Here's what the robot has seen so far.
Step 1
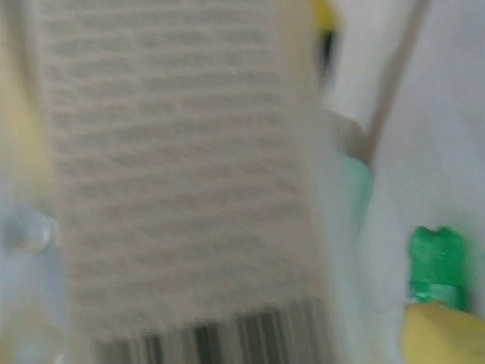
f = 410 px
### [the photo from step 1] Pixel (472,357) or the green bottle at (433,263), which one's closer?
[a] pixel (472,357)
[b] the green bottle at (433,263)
a

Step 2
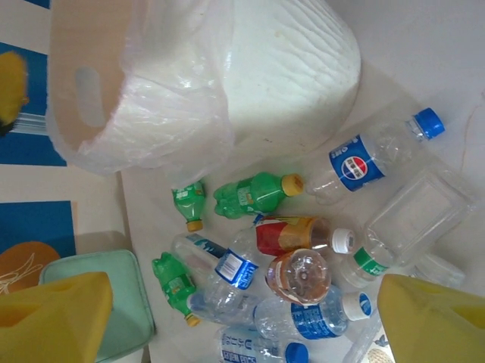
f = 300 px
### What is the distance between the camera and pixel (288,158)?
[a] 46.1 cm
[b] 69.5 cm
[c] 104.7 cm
a

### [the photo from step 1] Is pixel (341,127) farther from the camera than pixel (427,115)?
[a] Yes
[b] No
a

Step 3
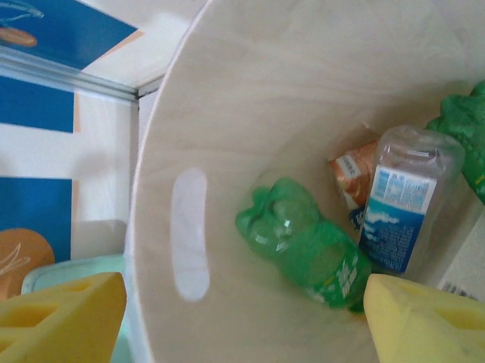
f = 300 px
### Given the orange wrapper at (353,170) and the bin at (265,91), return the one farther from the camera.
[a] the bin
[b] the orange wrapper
b

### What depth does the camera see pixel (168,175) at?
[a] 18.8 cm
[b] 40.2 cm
a

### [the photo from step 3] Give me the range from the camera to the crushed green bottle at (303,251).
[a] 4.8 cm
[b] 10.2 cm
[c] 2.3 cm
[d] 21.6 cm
d

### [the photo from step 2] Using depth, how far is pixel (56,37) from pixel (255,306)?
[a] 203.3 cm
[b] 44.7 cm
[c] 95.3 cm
b

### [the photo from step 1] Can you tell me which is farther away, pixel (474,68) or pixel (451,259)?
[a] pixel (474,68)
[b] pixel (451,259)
a

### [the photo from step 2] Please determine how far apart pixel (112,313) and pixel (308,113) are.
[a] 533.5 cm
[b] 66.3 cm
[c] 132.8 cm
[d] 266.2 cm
b

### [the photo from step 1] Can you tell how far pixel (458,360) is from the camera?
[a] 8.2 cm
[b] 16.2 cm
a

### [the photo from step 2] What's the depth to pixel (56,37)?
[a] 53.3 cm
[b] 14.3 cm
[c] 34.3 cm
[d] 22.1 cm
c

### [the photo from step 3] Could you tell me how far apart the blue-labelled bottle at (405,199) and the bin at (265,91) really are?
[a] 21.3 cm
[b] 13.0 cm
b

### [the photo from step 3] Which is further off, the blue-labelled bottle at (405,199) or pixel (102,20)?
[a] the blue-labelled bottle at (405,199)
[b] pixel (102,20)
b

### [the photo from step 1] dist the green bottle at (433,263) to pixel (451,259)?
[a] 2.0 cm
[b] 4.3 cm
a

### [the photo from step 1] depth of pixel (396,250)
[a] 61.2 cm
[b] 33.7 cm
a

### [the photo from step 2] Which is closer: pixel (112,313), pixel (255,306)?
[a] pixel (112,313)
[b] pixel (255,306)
b

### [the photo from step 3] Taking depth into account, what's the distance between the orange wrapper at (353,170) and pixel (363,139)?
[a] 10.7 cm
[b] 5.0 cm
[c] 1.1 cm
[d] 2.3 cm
b

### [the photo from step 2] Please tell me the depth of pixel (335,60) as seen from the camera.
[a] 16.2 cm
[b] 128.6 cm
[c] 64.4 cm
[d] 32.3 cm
d

